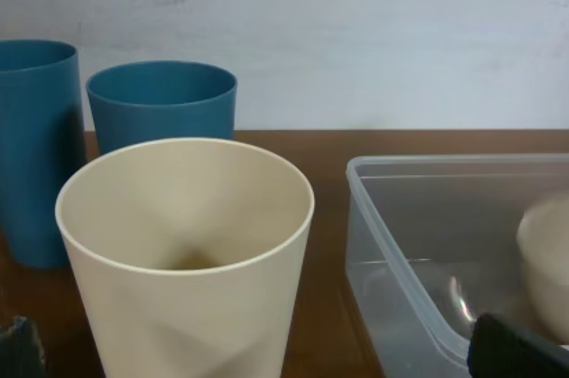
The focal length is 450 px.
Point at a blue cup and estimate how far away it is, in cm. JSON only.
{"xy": [11, 82], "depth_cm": 27.9}
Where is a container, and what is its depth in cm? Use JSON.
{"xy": [439, 206], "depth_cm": 36.2}
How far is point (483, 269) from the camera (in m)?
0.386
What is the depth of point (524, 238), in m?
0.307
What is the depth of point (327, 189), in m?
0.507
